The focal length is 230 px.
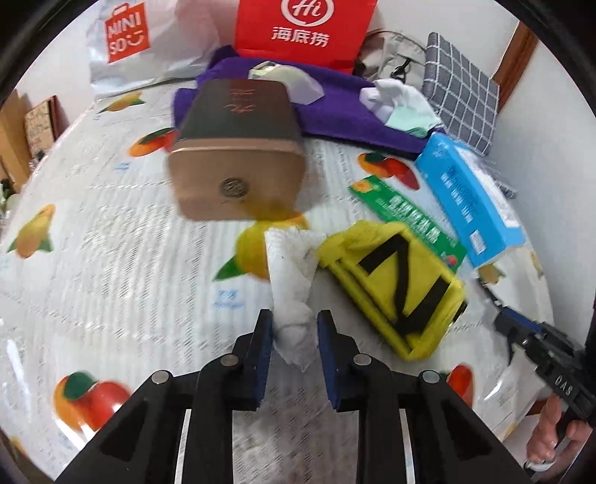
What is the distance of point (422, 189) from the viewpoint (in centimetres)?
23.3

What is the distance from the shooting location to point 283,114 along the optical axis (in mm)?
130

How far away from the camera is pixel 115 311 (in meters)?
0.108

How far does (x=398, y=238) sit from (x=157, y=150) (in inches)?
9.11

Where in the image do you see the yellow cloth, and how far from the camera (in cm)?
[395, 283], 13.7 cm

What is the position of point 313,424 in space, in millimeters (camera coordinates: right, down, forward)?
(11, 94, 105)

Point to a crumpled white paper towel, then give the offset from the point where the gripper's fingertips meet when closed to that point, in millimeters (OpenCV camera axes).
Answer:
(289, 268), offset (-3, -29, 5)

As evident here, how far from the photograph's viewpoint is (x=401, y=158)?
0.252 metres

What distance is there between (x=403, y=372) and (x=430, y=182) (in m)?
0.220

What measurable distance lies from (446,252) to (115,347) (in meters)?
0.262

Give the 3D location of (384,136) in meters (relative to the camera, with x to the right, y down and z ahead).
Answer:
(0.102, -0.139, 0.219)

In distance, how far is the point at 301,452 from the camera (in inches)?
3.75

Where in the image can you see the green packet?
(410, 220)

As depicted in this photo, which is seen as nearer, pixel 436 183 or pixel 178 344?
pixel 178 344

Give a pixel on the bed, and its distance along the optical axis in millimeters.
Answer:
[112, 261], 122 millimeters

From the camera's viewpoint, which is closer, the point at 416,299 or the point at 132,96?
the point at 416,299

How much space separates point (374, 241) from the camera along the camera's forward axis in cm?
14.5

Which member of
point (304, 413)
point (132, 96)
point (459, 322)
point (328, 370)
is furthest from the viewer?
point (132, 96)

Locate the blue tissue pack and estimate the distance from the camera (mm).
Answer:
[473,201], 176 mm

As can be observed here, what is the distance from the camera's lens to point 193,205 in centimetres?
13.6

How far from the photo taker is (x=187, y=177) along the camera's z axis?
0.115 m

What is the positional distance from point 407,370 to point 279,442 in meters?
0.096
